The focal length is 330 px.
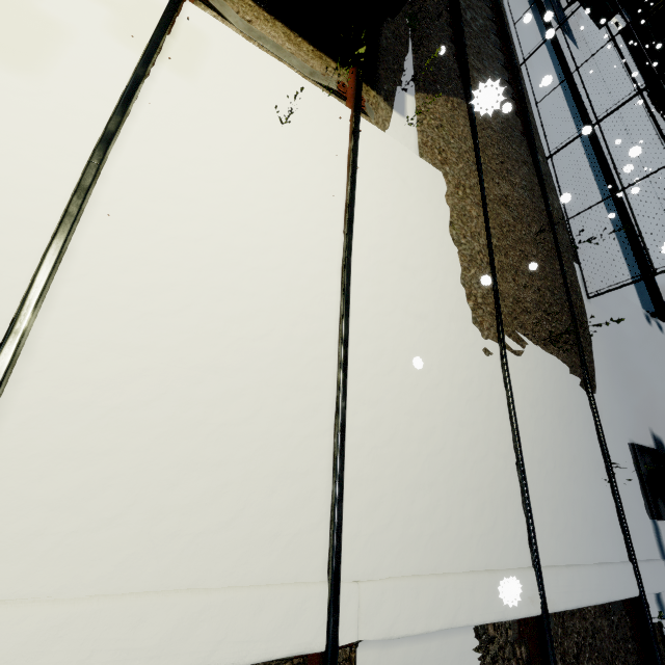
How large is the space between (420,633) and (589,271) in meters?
8.03

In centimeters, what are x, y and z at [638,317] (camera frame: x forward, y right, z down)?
(762, 701, -35)

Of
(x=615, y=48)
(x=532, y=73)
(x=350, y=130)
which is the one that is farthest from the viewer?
(x=615, y=48)

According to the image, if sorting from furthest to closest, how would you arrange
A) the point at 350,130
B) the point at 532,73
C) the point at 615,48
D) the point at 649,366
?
the point at 615,48 → the point at 532,73 → the point at 649,366 → the point at 350,130

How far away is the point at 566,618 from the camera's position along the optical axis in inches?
140

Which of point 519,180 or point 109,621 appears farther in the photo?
point 519,180

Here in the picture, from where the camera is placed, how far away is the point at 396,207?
4109mm

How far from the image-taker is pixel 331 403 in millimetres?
2744

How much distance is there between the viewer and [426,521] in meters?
2.85

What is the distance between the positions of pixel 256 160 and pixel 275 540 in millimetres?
3196

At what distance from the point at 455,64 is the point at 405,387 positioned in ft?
23.2

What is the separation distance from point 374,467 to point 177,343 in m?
1.82

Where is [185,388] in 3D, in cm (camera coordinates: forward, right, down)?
(221, -98, 37)

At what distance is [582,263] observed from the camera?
24.2 feet

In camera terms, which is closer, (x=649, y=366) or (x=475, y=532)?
(x=475, y=532)

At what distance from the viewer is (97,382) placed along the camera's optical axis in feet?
6.46

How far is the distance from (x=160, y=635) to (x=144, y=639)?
7 centimetres

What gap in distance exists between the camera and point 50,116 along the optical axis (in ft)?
7.64

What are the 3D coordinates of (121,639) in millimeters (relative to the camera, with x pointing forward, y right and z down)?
(1664, -1058, 1537)

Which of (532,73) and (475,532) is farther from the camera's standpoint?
(532,73)

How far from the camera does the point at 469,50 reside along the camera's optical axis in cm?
751

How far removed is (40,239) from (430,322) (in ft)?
11.2

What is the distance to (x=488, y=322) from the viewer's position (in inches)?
169
